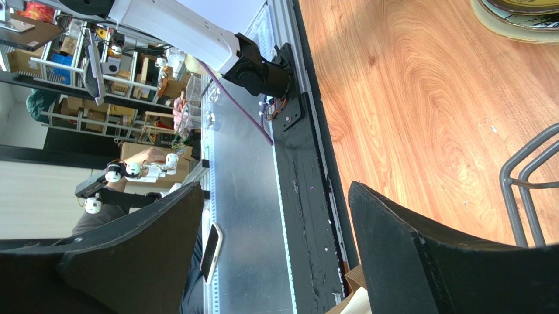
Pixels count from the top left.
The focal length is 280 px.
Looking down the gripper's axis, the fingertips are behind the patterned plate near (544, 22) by 151 millimetres.
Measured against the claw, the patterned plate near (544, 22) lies right.
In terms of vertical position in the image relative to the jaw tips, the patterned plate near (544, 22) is further up.
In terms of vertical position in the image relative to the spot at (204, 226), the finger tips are further up.
